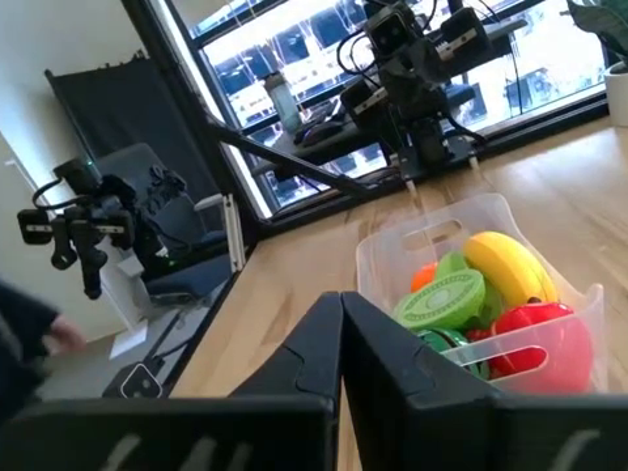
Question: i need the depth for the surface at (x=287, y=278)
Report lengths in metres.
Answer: roughly 0.618 metres

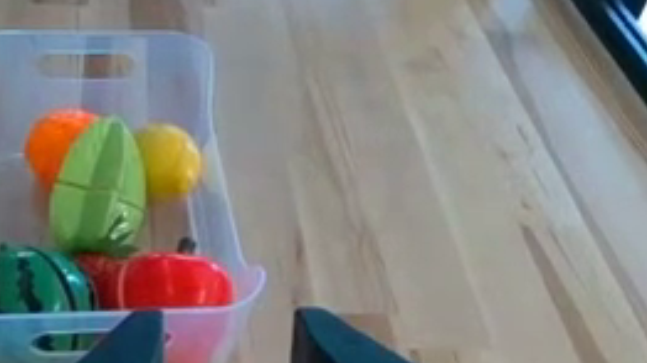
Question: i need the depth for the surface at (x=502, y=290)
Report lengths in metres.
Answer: roughly 0.472 metres

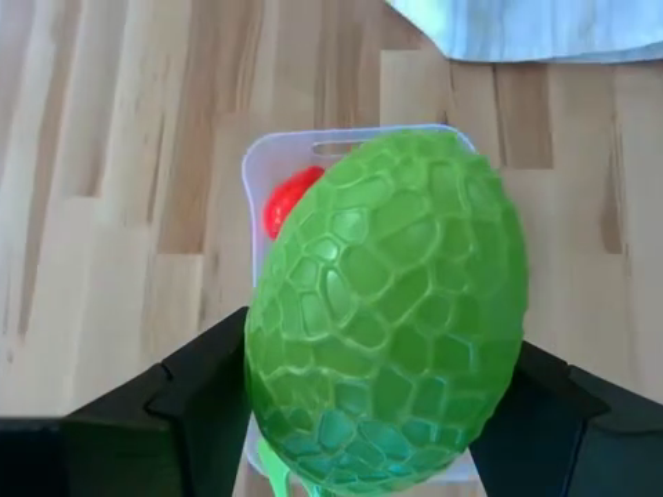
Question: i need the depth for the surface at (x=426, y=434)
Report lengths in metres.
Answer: roughly 0.070 metres

